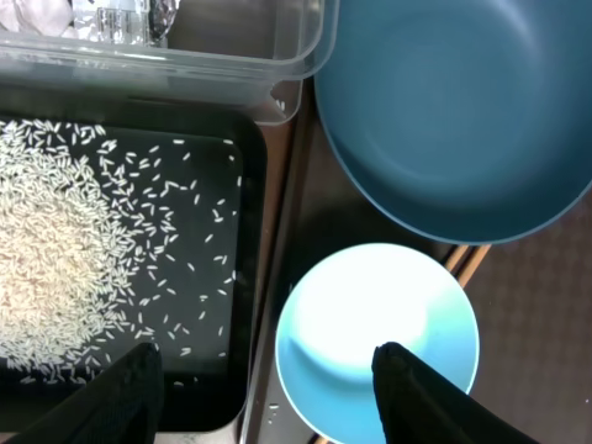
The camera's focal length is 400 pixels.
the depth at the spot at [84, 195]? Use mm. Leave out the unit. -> 245
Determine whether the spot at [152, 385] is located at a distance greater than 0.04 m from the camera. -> Yes
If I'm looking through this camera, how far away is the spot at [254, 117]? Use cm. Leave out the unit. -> 26.3
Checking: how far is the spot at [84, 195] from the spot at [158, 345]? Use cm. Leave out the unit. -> 10.9
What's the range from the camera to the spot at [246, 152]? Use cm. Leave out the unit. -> 26.2
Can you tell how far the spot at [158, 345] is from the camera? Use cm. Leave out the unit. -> 25.9
